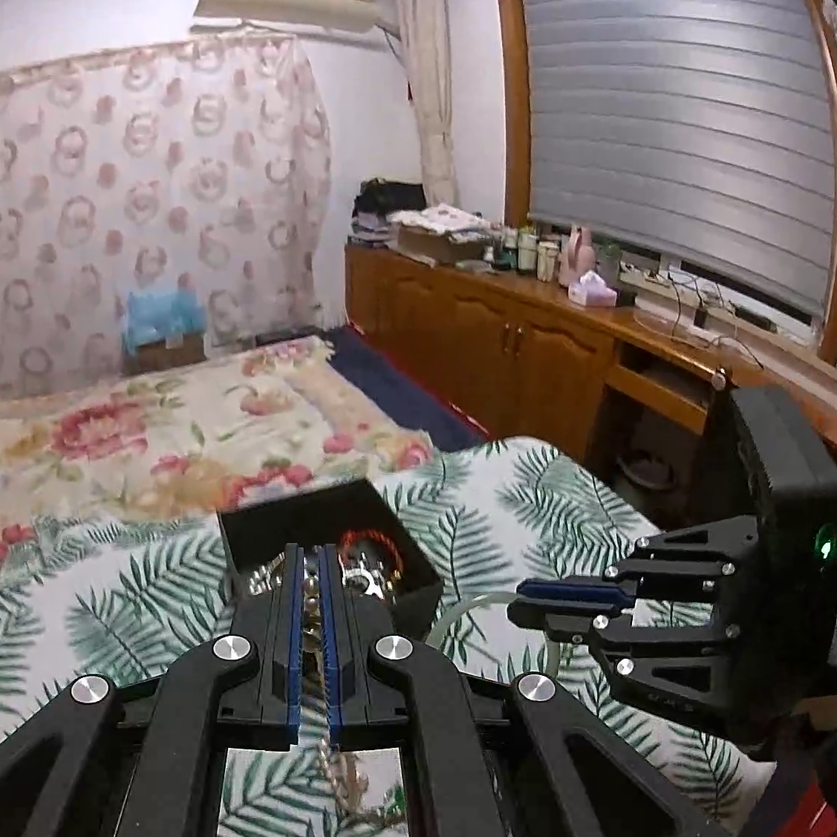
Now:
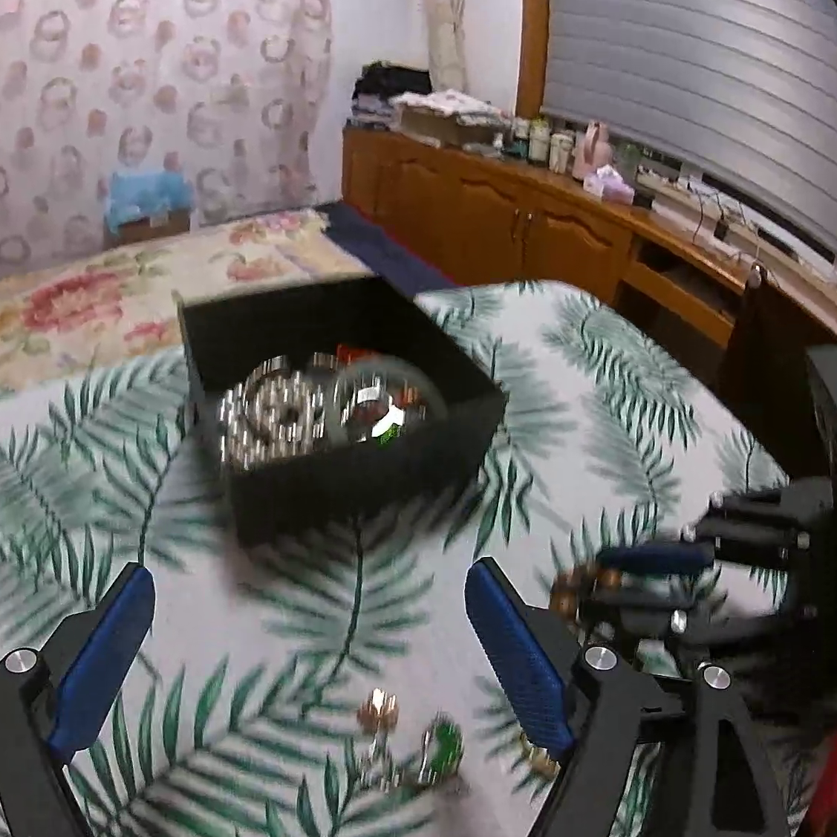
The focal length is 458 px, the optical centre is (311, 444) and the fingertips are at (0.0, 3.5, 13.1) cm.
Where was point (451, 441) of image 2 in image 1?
[410, 610]
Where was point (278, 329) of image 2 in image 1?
[290, 524]
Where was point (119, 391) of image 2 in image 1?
[173, 564]
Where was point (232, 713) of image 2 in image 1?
[266, 783]
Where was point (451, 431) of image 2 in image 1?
[408, 605]
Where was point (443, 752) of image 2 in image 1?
[396, 803]
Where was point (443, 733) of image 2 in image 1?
[398, 793]
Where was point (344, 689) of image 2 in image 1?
[336, 768]
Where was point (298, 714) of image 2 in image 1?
[307, 782]
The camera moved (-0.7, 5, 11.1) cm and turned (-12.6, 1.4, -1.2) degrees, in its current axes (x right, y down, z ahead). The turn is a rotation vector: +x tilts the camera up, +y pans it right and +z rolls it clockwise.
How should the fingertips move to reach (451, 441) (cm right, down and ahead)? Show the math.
Same point in image 1: (410, 610)
Lens distortion: too large to triangulate
Depth ≈ 19.3 cm
Right of the camera ≈ 6.1 cm
Down from the camera ≈ -0.1 cm
Offset = (right, down, depth) − fingertips = (6.1, -0.1, 19.3) − (0.0, 3.5, 13.1) = (6.1, -3.6, 6.2) cm
Would closing now pinch that exact spot? no
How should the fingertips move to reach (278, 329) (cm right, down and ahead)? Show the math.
Same point in image 1: (290, 524)
Lens distortion: small
With the camera's turn undone = (290, 524) rotated by (12.6, -1.4, 1.2) degrees = (278, 422)
Parallax in y = 422 − 329 = 93 px
Pixels from centre = 422 − 444 = -22 px
Depth = (focal length × move down − pixels from centre × move ahead) / parallax = (458 × 5 − (-22) × 11.1) / 93 = (2290 − (-244.2)) / 93 = 2534.2 / 93 = 27.2 cm
Right of the camera ≈ -2.0 cm
Down from the camera ≈ -7.0 cm
Offset = (right, down, depth) − fingertips = (-2.0, -7.0, 27.2) − (0.0, 3.5, 13.1) = (-2.0, -10.5, 14.1) cm
Would closing now pinch that exact spot? no
